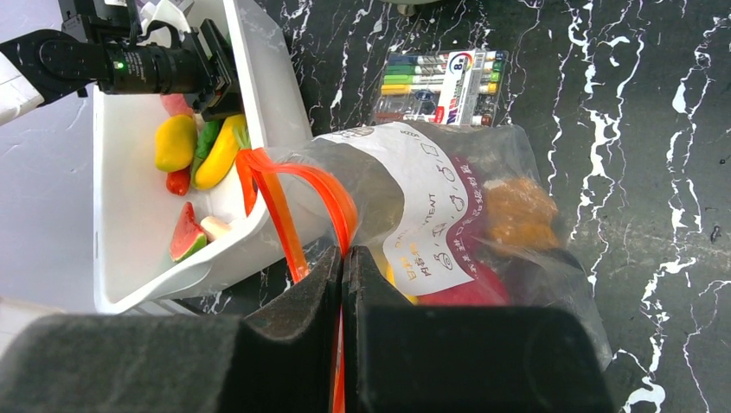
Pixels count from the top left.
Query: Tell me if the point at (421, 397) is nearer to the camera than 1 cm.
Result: no
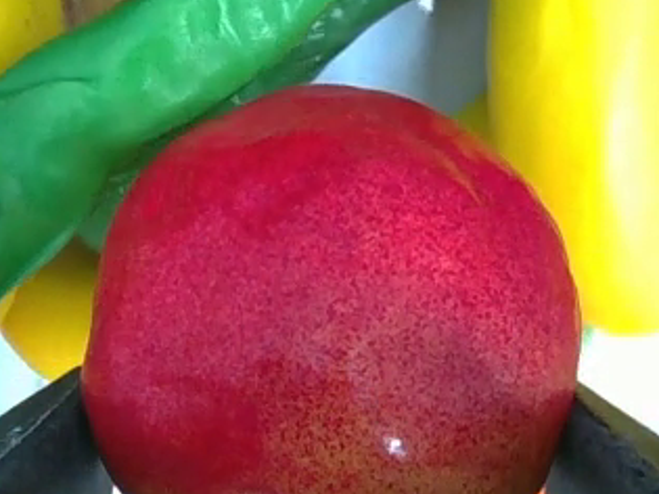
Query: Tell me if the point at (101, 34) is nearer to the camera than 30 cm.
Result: yes
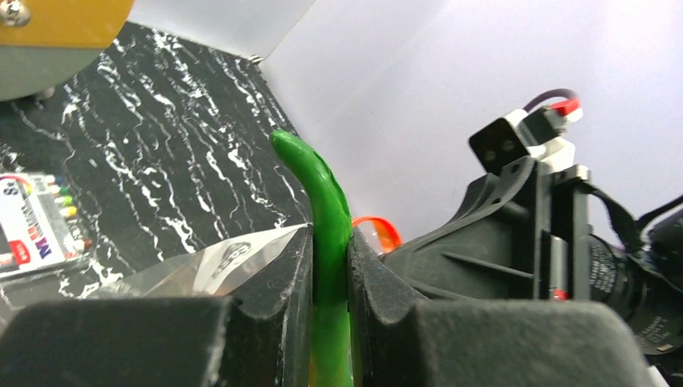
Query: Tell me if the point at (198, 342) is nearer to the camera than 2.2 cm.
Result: no
